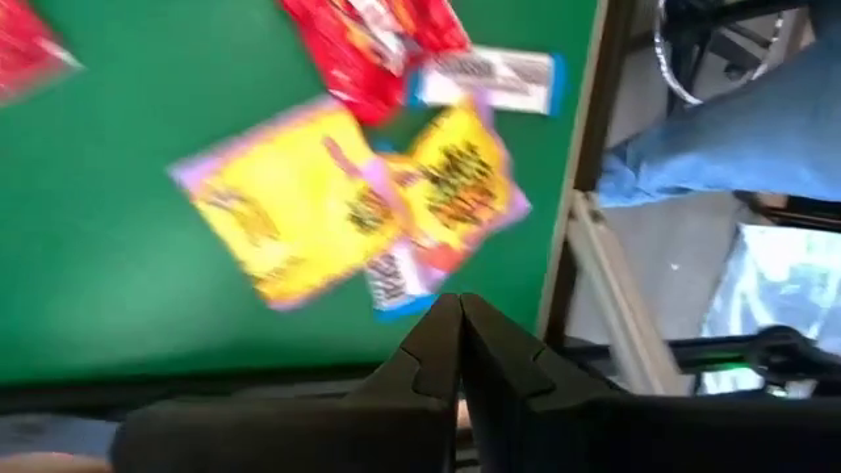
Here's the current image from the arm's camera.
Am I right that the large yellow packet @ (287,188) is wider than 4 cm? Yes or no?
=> Yes.
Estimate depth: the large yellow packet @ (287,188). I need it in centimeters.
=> Around 20.0 cm.
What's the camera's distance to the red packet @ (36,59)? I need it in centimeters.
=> Around 15.9 cm.
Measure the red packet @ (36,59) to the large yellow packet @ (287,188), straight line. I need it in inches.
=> Around 4.0 in.
